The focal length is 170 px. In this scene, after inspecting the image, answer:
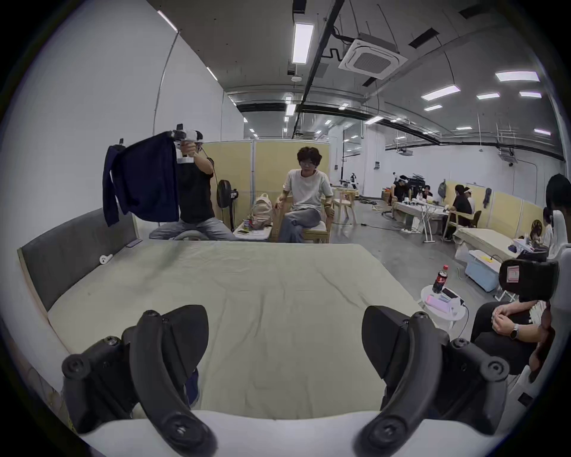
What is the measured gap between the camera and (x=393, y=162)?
6.851 metres

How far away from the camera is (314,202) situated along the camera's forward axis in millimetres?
1745

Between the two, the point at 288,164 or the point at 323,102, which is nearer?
the point at 288,164

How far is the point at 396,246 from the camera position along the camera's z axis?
7.814 ft

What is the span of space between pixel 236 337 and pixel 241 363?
104 mm

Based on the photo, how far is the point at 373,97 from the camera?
506.9cm

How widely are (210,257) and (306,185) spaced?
1168 millimetres

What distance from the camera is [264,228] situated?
79.02 inches

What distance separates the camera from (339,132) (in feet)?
22.754

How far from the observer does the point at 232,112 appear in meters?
3.907

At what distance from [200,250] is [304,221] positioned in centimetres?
94.5

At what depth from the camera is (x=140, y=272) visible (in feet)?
2.437

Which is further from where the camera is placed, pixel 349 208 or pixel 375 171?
pixel 375 171

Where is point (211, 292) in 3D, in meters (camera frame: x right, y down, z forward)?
(-0.337, 0.286, 0.692)

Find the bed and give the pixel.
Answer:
[278, 309]

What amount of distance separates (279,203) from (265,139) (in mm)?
960

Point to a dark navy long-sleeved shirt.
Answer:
[145, 179]

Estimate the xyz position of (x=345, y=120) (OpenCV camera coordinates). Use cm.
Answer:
(272.2, -499.7, 638.9)

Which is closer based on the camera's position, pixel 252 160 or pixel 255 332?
pixel 255 332
